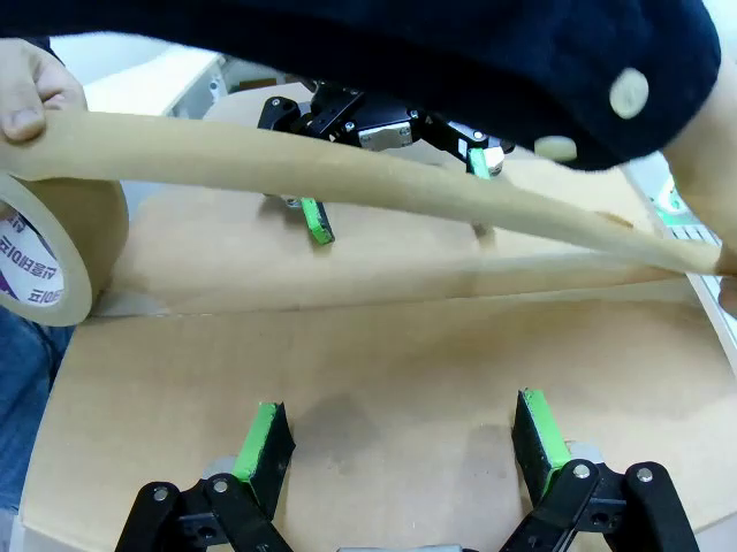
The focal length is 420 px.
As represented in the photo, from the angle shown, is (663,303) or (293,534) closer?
(293,534)

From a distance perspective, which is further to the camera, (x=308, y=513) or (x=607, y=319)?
(x=607, y=319)

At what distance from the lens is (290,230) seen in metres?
0.39

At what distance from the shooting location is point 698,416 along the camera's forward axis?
0.22 m

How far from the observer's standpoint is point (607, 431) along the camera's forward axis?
0.754 ft

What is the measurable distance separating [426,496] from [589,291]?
206 millimetres

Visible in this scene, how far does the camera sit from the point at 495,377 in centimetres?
26.8

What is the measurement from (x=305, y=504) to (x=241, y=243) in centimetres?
25.2

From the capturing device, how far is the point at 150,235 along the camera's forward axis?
0.42m

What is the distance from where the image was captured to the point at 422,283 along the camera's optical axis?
331 millimetres

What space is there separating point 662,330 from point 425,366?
0.20 meters

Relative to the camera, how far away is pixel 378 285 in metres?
0.34

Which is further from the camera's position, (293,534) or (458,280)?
(458,280)

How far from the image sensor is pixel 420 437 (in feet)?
0.81

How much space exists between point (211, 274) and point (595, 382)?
330mm

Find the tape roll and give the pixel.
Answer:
[52,246]

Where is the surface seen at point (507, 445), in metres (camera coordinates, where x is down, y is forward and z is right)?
(0.101, 0.236, 0.086)

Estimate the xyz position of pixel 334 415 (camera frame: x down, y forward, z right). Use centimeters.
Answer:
(8.7, 26.3, -2.2)
